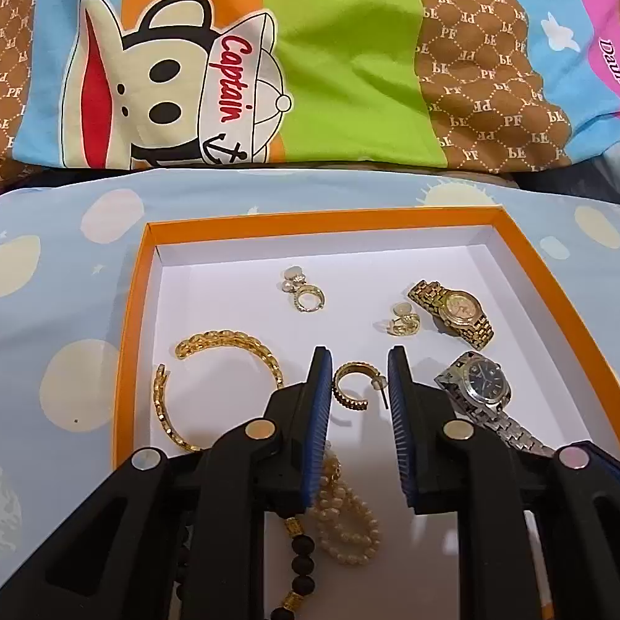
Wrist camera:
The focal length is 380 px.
**how long is the thing, the gold watch near [458, 310]
Use cm. Number only.**
4.8

**Does the silver watch near [476, 385] or the gold watch near [458, 310] sit farther from the camera?**
gold watch

